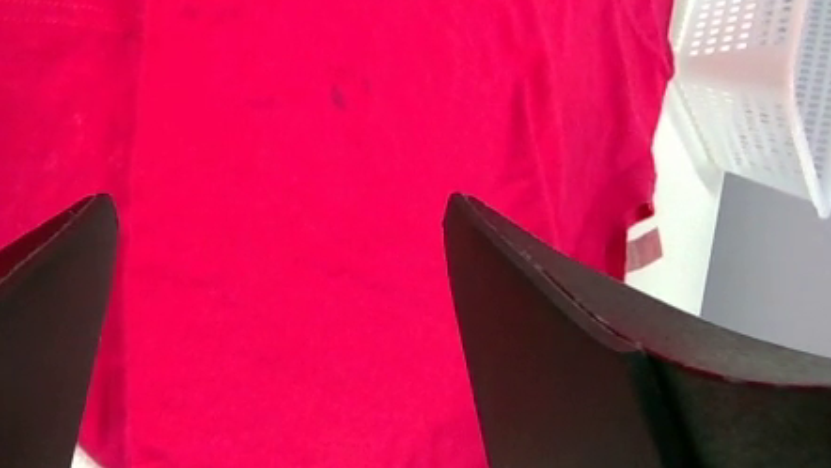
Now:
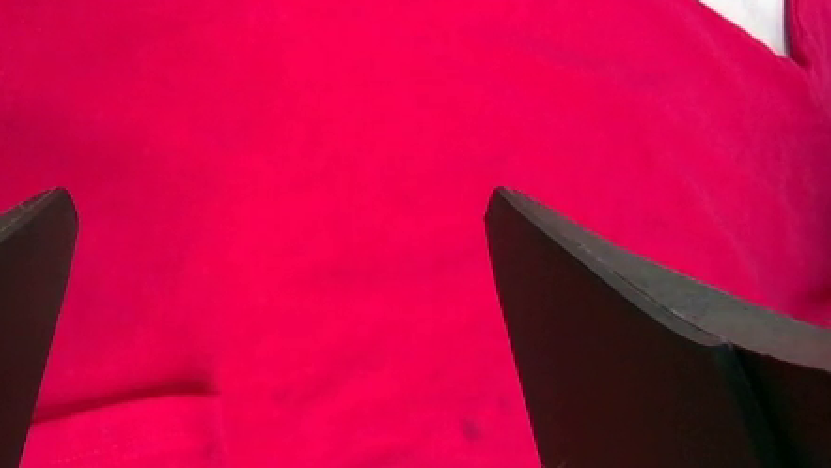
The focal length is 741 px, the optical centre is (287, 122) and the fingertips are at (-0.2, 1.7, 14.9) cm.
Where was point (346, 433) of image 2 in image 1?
[245, 63]
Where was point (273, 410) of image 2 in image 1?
[185, 22]
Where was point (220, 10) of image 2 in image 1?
out of view
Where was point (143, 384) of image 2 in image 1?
out of view
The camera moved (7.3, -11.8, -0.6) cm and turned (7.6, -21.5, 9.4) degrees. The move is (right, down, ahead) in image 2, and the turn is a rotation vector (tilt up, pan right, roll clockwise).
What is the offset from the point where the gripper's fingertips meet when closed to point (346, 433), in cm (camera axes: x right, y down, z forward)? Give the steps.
Match in image 1: (245, 63)
Lens distortion: small
With the camera's turn undone = (245, 63) rotated by (-7.6, 21.5, -9.4) degrees = (529, 146)
Parallax in y = 146 - 433 = -287 px
Pixels from centre = 146 - 122 = 24 px
Depth = (focal length · move down - pixels from centre · move ahead) / parallax = (741 · (-11.8) - 24 · (-0.6)) / (-287) = (-8743.8 - (-14.4)) / (-287) = -8729.4 / (-287) = 30.4 cm
Right of the camera = (x - centre x) · depth / focal length = (346 - 287) · 30.4 / 741 = 2.4 cm
Down from the camera = (y - centre y) · depth / focal length = (433 - 122) · 30.4 / 741 = 12.8 cm
From the fingertips = (right, down, depth) - fingertips = (2.4, 12.8, 30.4) - (-0.2, 1.7, 14.9) = (2.6, 11.1, 15.5) cm
Between the fingers? no
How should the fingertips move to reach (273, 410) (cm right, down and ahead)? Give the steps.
Match in image 1: (185, 22)
Lens distortion: small
With the camera's turn undone = (185, 22) rotated by (-7.6, 21.5, -9.4) degrees = (459, 116)
Parallax in y = 116 - 410 = -294 px
Pixels from centre = 116 - 122 = -6 px
Depth = (focal length · move down - pixels from centre · move ahead) / parallax = (741 · (-11.8) - (-6) · (-0.6)) / (-294) = (-8743.8 - 3.6) / (-294) = -8747.4 / (-294) = 29.8 cm
Right of the camera = (x - centre x) · depth / focal length = (273 - 287) · 29.8 / 741 = -0.6 cm
Down from the camera = (y - centre y) · depth / focal length = (410 - 122) · 29.8 / 741 = 11.6 cm
From the fingertips = (right, down, depth) - fingertips = (-0.6, 11.6, 29.8) - (-0.2, 1.7, 14.9) = (-0.4, 9.9, 14.9) cm
Between the fingers? no
